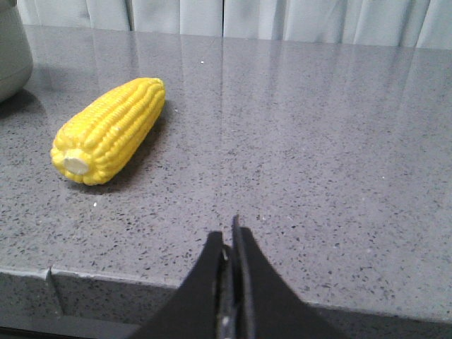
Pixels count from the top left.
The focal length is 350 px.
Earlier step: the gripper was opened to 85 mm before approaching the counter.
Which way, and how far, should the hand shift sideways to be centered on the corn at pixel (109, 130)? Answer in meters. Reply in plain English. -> The sideways correction needed to align the end effector with the corn at pixel (109, 130) is 0.085 m to the left.
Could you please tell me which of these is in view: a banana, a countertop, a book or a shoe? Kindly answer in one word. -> Countertop
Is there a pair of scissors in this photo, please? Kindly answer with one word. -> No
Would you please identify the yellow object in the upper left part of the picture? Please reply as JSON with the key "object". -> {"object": "toy corn cob"}
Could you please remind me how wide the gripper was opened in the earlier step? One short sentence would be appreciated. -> The gripper was opened to 85 mm.
